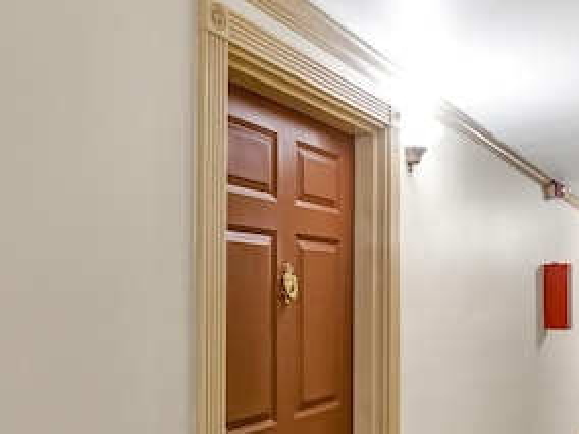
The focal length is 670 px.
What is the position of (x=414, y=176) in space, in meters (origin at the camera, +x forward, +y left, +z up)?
(2.74, -0.51, 0.16)

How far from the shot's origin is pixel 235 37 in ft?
5.83

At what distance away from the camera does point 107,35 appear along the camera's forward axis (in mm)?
1458

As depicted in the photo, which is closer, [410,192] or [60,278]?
[60,278]

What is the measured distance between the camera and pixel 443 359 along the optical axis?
298 cm

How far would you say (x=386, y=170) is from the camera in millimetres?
2478

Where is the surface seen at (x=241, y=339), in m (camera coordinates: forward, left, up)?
(1.91, 0.14, -0.35)

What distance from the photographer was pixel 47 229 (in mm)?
1296

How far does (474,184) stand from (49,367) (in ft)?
8.55

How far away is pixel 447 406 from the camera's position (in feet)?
9.88

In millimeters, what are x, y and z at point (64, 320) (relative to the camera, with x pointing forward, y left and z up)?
(1309, 437, -205)

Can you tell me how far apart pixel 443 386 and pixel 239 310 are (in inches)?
56.8

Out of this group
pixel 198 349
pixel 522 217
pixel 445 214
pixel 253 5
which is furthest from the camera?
pixel 522 217

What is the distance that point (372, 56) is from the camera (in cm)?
239

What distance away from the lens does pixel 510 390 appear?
155 inches

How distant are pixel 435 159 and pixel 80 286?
196 cm

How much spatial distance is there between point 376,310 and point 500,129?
154 centimetres

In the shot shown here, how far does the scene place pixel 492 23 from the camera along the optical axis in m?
2.18

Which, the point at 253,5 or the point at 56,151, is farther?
the point at 253,5

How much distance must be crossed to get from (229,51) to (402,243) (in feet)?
3.77

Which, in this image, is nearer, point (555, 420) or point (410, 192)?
point (410, 192)

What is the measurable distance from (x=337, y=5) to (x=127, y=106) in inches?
33.2

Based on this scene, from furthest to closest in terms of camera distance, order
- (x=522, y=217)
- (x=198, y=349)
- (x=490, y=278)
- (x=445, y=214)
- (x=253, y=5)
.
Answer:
(x=522, y=217) > (x=490, y=278) > (x=445, y=214) > (x=253, y=5) > (x=198, y=349)
